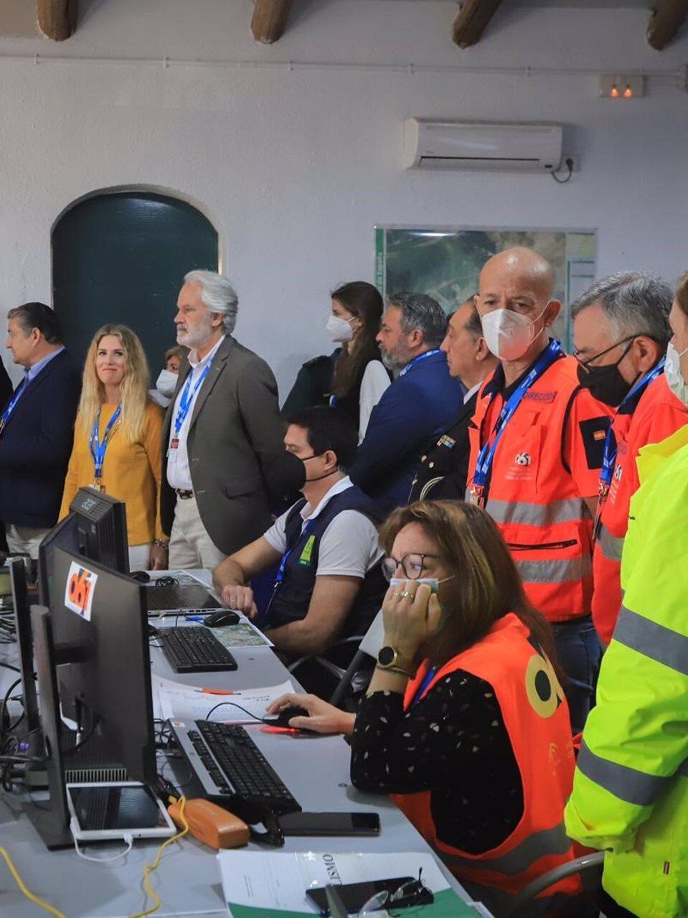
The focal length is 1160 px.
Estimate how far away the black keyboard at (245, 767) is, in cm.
204.9
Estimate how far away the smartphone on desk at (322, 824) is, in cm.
181.2
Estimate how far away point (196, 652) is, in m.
2.904
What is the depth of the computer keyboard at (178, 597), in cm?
363.1
